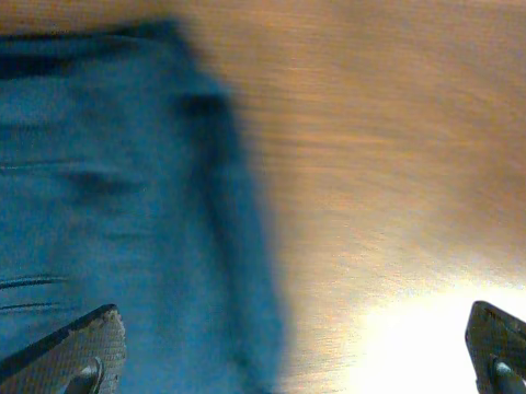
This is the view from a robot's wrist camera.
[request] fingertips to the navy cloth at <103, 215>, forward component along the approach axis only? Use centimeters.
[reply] Around 11.2 cm
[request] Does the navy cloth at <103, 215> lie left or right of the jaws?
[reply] Left
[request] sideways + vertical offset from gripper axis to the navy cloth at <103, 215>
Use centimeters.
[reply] Left by 11.4 cm / down by 2.9 cm
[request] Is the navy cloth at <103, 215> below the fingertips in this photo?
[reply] No
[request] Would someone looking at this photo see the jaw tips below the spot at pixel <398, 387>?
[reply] No
